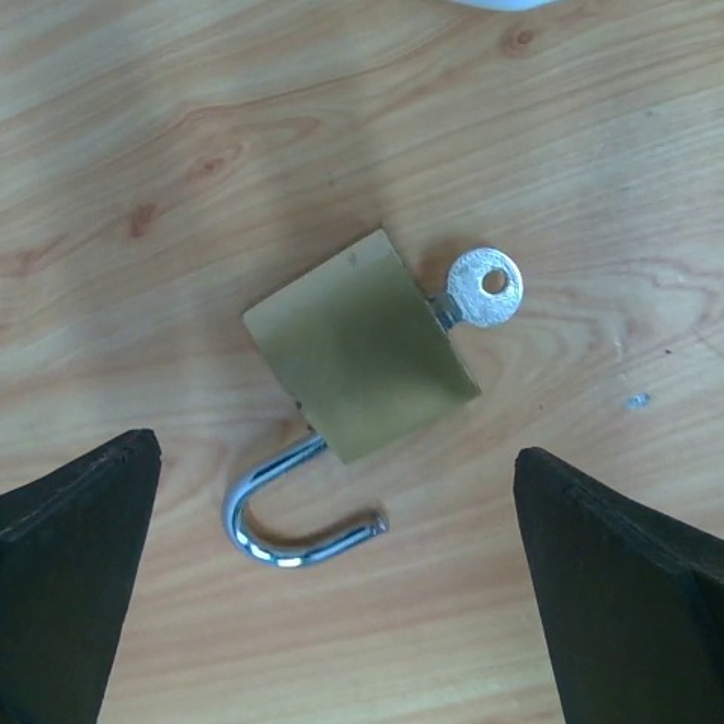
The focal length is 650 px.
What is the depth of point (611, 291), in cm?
16.1
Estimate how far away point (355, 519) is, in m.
0.189
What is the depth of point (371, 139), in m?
0.150
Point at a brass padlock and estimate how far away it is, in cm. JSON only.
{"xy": [350, 328], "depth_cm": 15.3}
